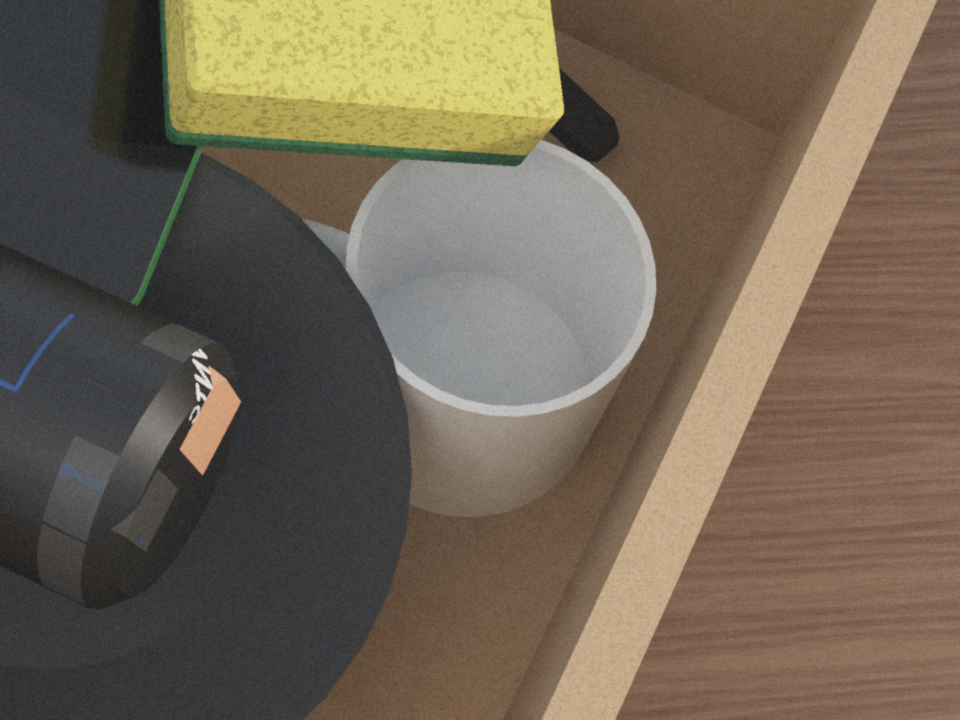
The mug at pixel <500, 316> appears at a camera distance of 569 mm.
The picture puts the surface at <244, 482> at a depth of 464 mm.
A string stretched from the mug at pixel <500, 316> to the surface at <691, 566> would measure 103 mm.
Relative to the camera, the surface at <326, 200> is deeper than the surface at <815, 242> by 175 mm.
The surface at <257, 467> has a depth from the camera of 465 mm.
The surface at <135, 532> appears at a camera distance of 364 mm.
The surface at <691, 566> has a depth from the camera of 552 mm.
